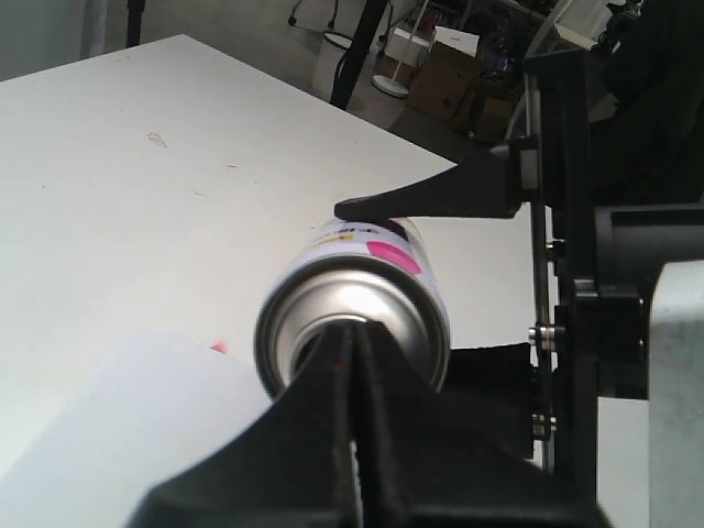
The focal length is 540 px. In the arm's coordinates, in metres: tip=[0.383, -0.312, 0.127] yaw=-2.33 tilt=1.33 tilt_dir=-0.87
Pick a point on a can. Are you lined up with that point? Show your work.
Can: pixel (403, 279)
Going straight down, the gripper lands: below the image
Offset right in the image ≈ 0.010 m
Offset up in the image ≈ 0.030 m
Image right, in the arm's axes = (cos(yaw), sin(yaw)) = (cos(-2.33), sin(-2.33)) = (-0.688, -0.725)
Image up, in the arm's axes = (-sin(yaw), cos(yaw)) = (0.725, -0.688)
Move = offset right × image right + offset up × image up = 0.010 × (-0.688, -0.725) + 0.030 × (0.725, -0.688) = (0.015, -0.028) m
Goal = tip + move = (0.383, -0.312) + (0.015, -0.028) = (0.398, -0.340) m
Distance to move = √(0.015² + (-0.028)²) = 0.032 m
Lined up (within 0.02 m)? 0.032 ≥ 0.02, so no
